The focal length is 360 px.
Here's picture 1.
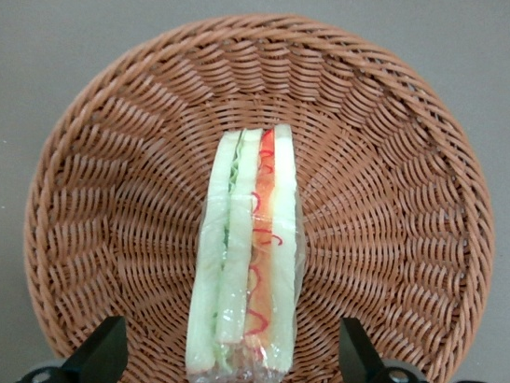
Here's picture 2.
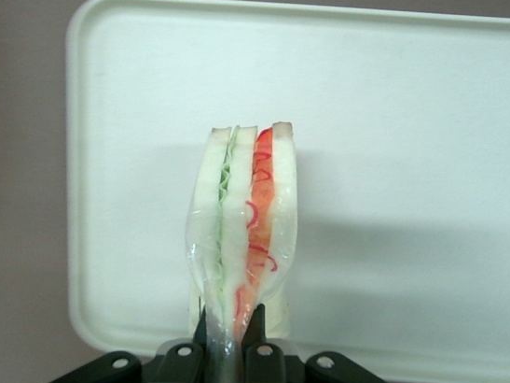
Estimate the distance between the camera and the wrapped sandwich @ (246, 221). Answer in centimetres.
14.7 centimetres
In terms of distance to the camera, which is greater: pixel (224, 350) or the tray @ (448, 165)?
The tray @ (448, 165)
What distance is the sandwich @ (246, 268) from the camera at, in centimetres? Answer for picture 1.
17.5 centimetres
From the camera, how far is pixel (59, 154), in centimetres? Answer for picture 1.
22.3 centimetres
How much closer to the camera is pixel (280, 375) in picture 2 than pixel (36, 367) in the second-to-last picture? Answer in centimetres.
19.5 centimetres
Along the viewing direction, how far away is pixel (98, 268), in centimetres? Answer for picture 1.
26.7 centimetres
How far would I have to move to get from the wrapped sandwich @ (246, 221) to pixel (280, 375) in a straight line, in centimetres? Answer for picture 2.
6.3 centimetres
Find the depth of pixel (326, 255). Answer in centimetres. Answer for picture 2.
27.6 centimetres
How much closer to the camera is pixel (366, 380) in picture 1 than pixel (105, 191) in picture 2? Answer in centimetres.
17.5 centimetres
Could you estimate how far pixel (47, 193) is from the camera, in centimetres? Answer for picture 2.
28.9 centimetres
